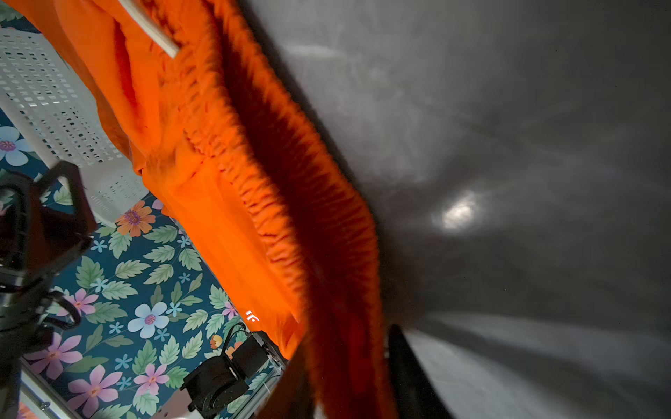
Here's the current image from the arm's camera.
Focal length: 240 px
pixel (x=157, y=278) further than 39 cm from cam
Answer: Yes
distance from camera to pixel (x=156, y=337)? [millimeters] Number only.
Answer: 666
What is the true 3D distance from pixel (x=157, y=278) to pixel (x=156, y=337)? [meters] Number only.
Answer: 0.154
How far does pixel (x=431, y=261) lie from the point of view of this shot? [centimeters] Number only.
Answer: 7.1
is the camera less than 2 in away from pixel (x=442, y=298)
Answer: No
